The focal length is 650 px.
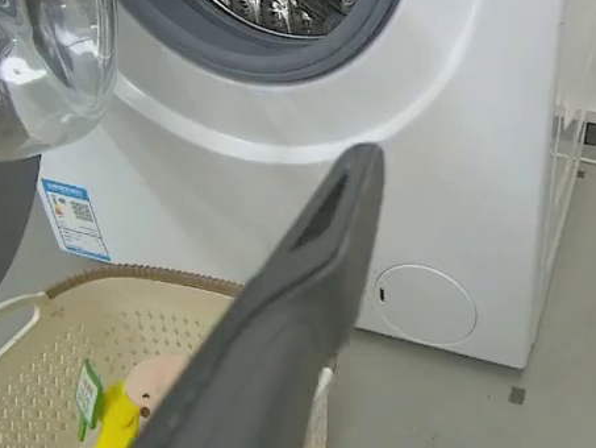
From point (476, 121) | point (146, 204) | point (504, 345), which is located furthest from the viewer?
point (146, 204)

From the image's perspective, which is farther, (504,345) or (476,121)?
(504,345)

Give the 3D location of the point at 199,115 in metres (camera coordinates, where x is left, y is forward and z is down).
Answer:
(0.098, 0.703, -0.112)

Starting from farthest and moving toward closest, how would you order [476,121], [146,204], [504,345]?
[146,204] → [504,345] → [476,121]

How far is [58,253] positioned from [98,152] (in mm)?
245

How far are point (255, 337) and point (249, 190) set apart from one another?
629mm

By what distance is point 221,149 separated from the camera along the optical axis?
69.5 centimetres

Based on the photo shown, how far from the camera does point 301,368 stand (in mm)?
83

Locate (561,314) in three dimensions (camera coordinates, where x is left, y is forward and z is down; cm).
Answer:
(-31.4, 76.3, 11.6)

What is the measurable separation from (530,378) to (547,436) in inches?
2.86

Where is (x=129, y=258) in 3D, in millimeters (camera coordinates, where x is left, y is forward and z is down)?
(194, 878, 37)

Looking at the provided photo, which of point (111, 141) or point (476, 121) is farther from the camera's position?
point (111, 141)

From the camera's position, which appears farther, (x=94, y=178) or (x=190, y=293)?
(x=94, y=178)

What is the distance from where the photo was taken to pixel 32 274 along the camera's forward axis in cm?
95.2

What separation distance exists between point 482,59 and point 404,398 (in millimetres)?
386

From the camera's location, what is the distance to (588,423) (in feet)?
2.12

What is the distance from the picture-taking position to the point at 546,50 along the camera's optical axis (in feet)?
1.50

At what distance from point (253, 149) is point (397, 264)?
0.606 feet

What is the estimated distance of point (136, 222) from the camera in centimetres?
82.9

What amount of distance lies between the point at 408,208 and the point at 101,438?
0.998 feet

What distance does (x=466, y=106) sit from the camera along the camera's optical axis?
52.1 cm

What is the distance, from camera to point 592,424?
2.118 feet

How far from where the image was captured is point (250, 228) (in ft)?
2.43
